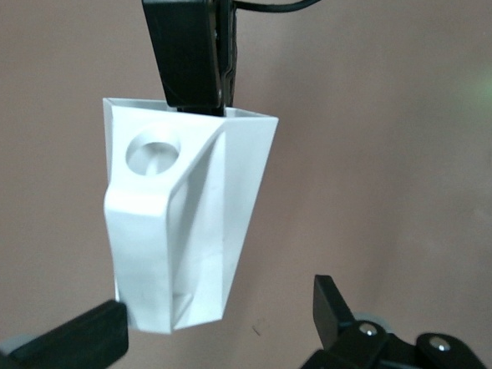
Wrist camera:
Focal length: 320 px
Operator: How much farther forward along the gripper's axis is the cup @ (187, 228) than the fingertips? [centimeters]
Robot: 1.2 cm.
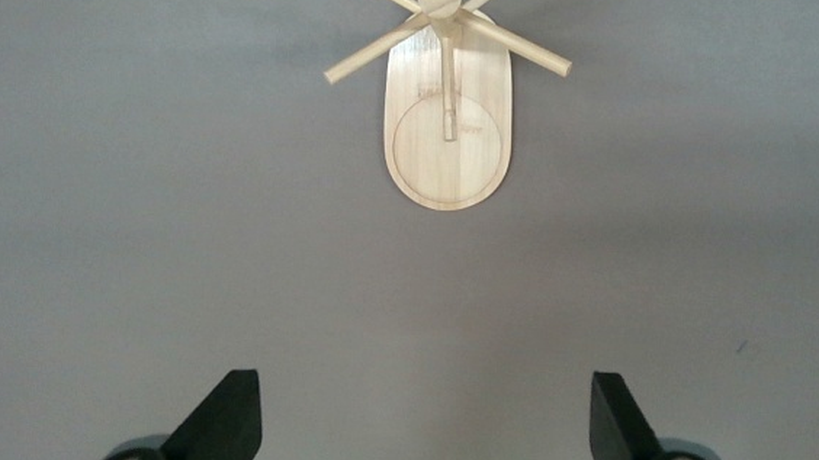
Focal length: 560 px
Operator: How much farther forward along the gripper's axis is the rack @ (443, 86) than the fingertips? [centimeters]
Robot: 42.5 cm.
